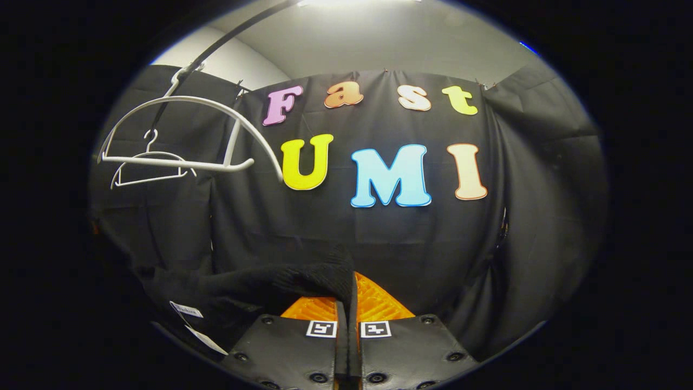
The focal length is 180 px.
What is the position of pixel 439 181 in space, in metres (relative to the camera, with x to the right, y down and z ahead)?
(0.369, -0.080, 0.634)

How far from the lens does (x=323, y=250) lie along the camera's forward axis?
2.332 feet

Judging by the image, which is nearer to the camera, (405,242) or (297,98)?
(405,242)

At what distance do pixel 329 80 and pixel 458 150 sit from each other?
88.3 cm

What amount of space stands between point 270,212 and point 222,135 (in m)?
0.79

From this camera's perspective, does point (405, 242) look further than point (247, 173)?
No

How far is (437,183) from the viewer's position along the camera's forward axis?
0.64 metres

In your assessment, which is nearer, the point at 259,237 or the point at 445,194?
the point at 445,194

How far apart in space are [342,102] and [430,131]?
0.49m

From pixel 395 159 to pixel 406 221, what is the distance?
29.1 cm

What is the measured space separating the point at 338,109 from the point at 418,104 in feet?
1.36

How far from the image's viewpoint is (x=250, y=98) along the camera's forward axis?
97.1cm

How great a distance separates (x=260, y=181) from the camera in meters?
0.83

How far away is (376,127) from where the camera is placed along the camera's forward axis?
736 mm

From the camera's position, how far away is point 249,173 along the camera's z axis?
0.86 m

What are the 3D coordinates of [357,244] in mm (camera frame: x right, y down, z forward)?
(33, 207, 683)

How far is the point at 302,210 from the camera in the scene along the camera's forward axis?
2.492 ft

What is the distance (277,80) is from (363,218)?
2.85m

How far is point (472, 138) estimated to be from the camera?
1.992ft

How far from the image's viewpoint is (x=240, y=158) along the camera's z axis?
0.89 m

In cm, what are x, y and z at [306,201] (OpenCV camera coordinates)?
(-19.2, 1.4, 76.2)
